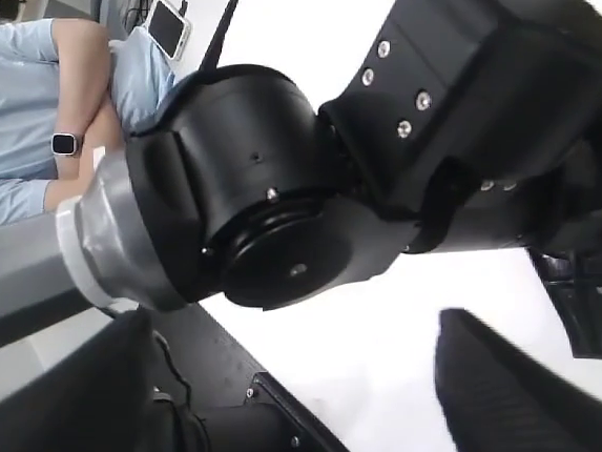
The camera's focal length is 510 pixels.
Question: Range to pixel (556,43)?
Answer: 12.7 centimetres

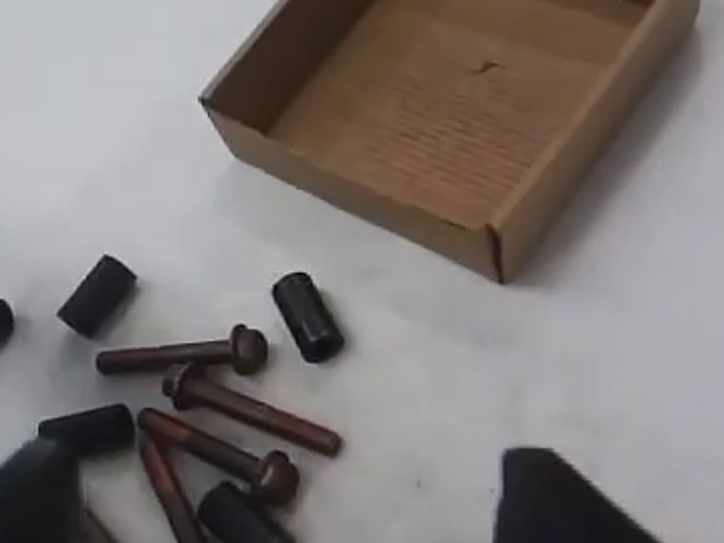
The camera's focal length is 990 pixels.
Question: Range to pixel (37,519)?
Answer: 9.5 centimetres

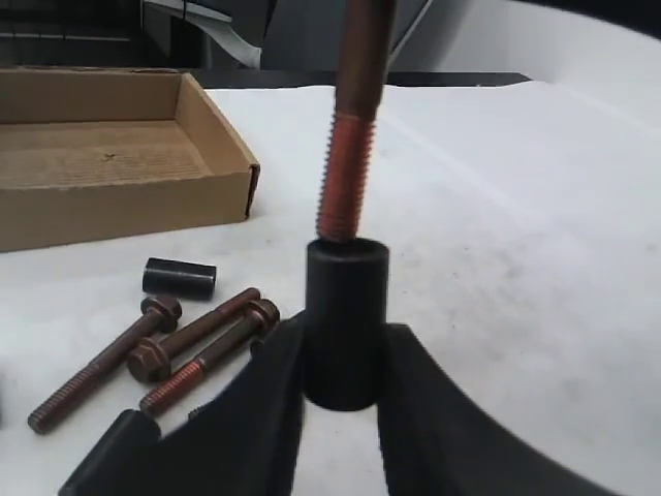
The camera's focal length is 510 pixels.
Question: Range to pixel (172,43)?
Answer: 206.2 centimetres

